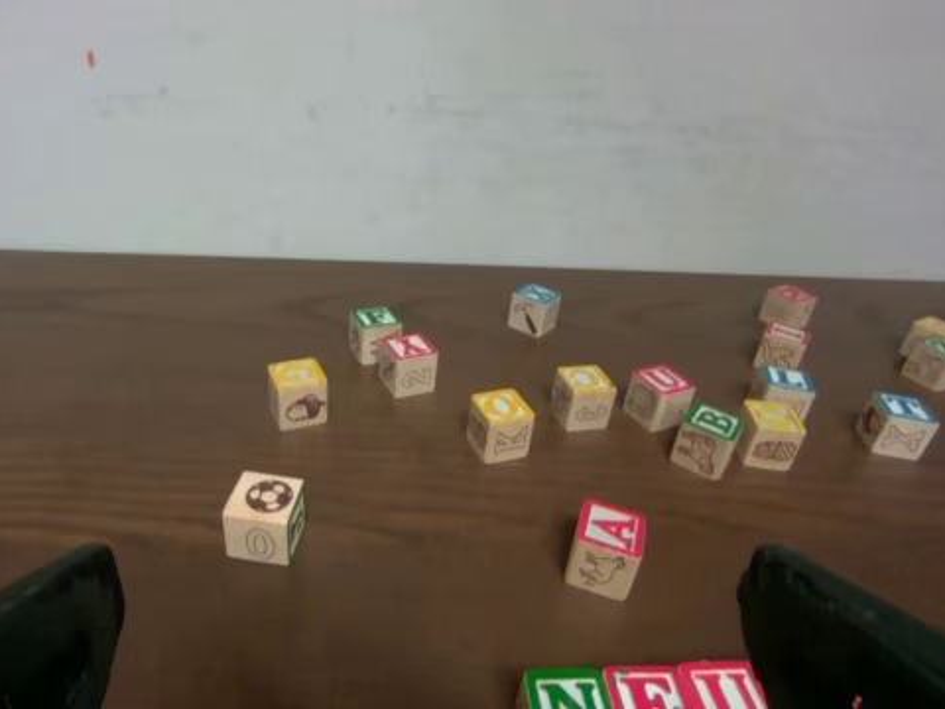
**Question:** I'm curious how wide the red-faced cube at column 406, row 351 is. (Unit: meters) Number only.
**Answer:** 0.040

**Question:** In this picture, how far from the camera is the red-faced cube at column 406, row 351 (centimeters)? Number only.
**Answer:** 42.0

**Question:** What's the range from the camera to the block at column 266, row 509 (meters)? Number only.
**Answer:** 0.289

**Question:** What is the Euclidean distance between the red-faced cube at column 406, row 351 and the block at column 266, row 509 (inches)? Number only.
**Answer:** 6.3

